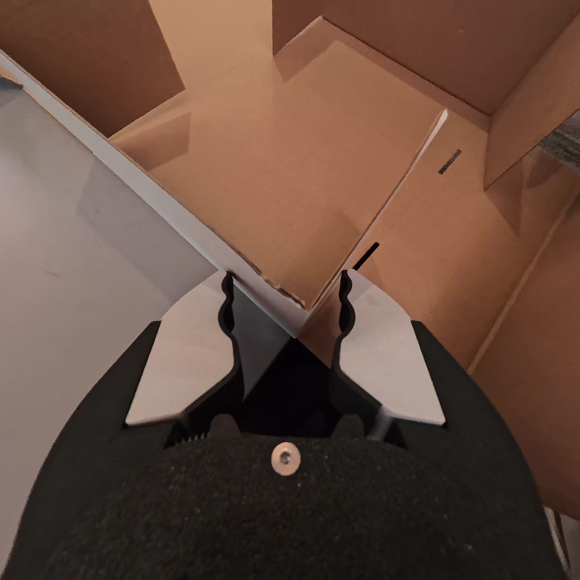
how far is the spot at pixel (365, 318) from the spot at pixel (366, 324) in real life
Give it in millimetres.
The distance is about 3 mm.
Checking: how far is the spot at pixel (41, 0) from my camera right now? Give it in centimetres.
Estimated at 13.4 cm.
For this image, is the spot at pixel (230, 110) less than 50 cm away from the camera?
Yes.
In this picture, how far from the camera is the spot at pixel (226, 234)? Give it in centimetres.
Depth: 18.9 cm.
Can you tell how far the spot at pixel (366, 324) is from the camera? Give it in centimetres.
It's roughly 8.9 cm from the lens.
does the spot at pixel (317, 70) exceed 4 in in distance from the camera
Yes.
